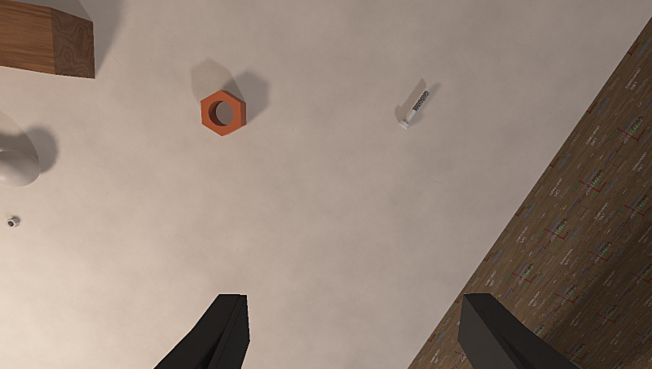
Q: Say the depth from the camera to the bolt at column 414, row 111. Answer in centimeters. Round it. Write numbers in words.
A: thirty-one centimetres
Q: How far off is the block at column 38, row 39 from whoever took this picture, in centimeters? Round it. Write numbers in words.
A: twenty-six centimetres
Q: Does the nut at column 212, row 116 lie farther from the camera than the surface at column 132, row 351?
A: no
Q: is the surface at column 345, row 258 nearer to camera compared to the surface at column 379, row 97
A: no
